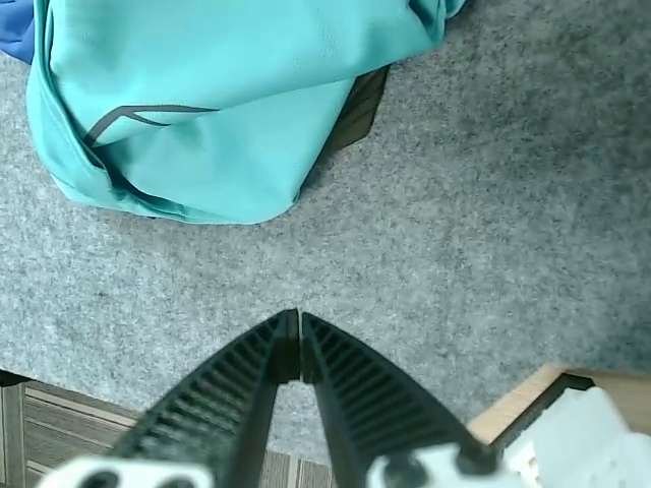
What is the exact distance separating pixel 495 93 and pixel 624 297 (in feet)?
0.359

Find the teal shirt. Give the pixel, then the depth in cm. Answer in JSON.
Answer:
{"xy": [224, 92], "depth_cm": 18.8}

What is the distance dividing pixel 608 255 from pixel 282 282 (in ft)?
0.526

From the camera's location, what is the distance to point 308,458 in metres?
0.273

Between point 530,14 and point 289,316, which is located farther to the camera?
point 530,14

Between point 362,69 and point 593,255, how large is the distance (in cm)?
13.4

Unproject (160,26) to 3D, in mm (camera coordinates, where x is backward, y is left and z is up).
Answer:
(-184, 61, 84)

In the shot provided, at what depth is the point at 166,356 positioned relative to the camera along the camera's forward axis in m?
0.293

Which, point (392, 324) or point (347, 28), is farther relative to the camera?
point (392, 324)

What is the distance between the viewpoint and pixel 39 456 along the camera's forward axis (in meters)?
1.092

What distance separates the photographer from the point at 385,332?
24.6 cm

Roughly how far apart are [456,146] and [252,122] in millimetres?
97

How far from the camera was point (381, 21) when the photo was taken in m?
0.163

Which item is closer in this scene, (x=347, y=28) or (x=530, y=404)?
(x=347, y=28)

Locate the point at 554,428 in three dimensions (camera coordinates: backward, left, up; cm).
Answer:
(-19.2, -9.9, -7.8)

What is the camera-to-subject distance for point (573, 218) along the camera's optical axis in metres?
0.211

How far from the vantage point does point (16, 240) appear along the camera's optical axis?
31.9cm

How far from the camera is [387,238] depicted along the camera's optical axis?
9.39 inches
